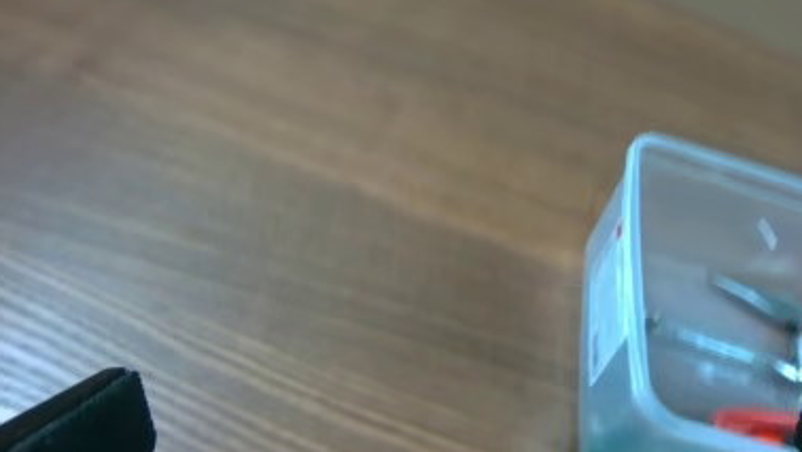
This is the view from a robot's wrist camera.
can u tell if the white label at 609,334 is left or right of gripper right
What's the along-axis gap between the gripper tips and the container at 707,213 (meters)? 0.323 m ahead.
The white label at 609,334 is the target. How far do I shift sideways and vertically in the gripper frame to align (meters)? Shift 0.069 m right and 0.173 m down.
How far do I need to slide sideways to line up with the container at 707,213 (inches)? My estimate is 5.9 in right.
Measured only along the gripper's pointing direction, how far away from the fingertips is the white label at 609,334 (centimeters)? That'd be 21.7 cm.
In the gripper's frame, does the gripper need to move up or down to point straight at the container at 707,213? Go down.
